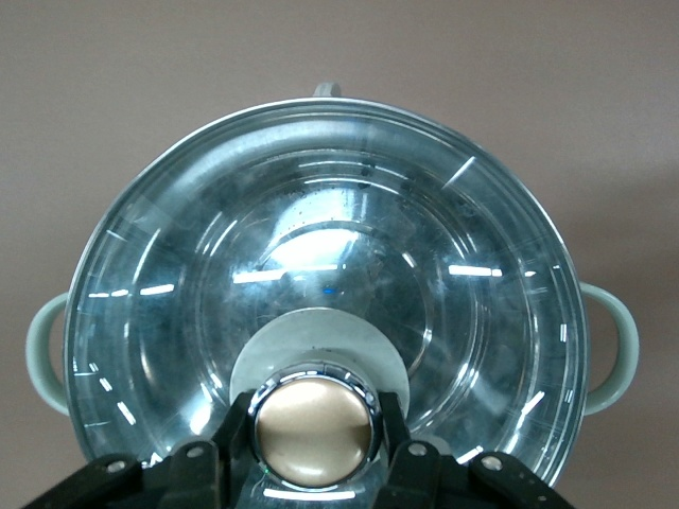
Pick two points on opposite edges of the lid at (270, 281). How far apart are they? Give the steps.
Actual size ~ 23.2 cm
Opposite edges: (77, 272), (579, 296)
Size in pixels = sqrt((579 - 77)**2 + (296 - 272)**2) = 503 px
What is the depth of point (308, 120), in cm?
17.9
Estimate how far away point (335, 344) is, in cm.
16.2
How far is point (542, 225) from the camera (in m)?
0.187
